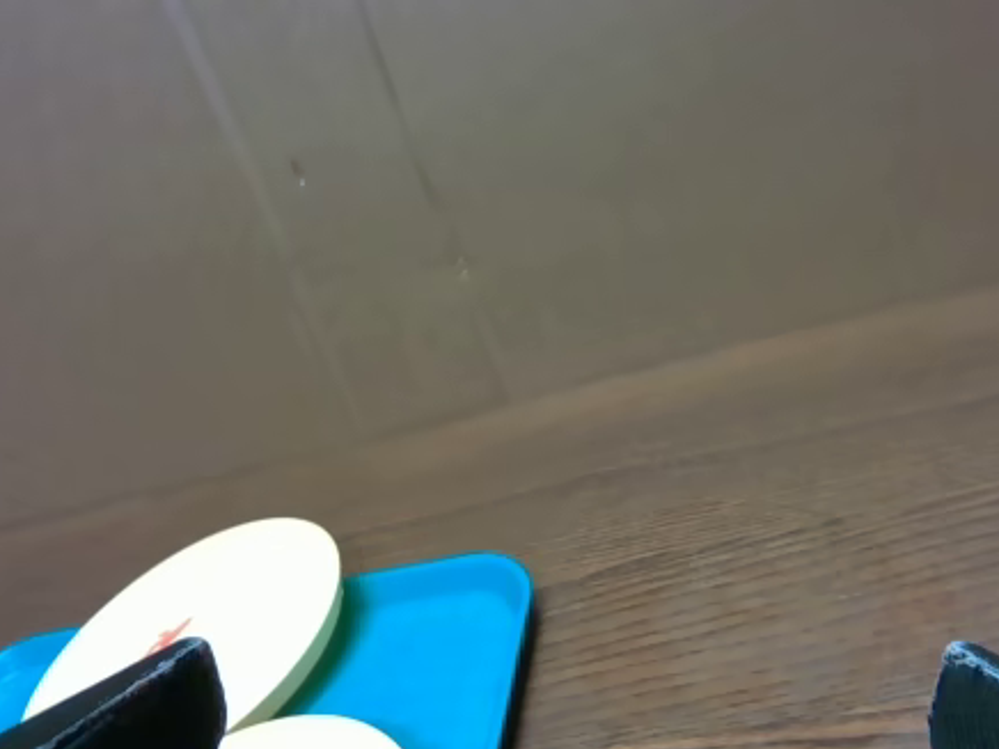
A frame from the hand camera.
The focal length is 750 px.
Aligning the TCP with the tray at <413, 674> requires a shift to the left.
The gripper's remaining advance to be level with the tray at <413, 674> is 22cm.
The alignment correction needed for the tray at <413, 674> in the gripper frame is 8cm left and 21cm down.
